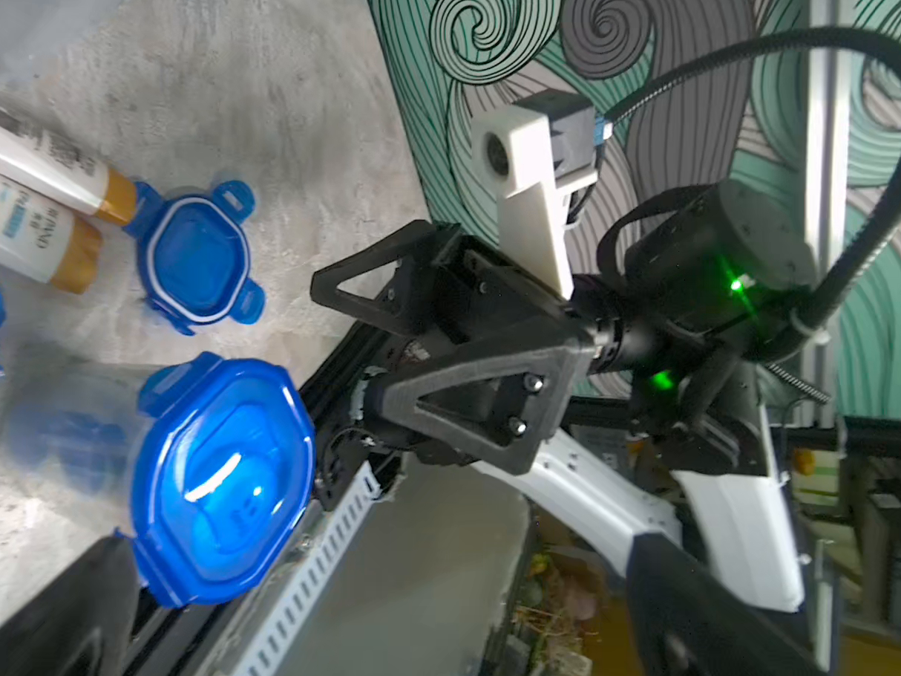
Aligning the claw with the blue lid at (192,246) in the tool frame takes 13 centimetres left and 6 centimetres down.
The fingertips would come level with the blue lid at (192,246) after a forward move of 26 centimetres.
